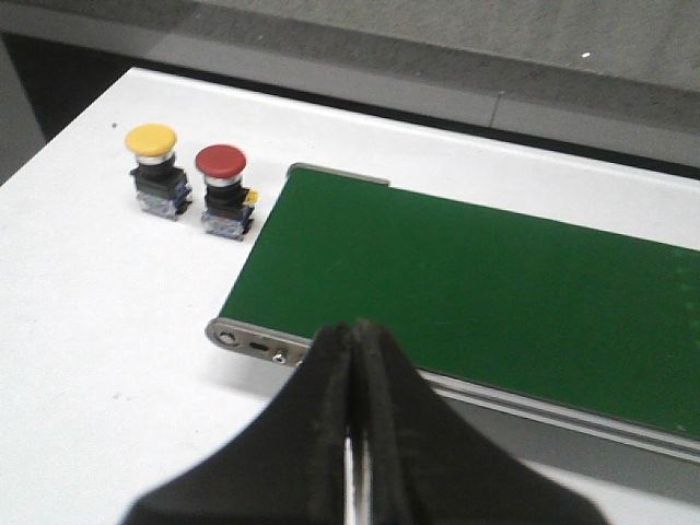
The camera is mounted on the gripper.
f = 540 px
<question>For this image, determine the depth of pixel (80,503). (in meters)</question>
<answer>about 0.308 meters</answer>
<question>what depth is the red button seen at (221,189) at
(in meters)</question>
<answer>about 0.417 meters</answer>
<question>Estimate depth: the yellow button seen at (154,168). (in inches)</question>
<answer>about 16.9 inches</answer>
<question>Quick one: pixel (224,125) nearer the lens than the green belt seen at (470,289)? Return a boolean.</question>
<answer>false</answer>
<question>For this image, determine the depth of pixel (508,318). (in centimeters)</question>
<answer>about 33.6 centimeters</answer>
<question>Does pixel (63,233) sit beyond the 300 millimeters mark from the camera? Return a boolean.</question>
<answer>true</answer>
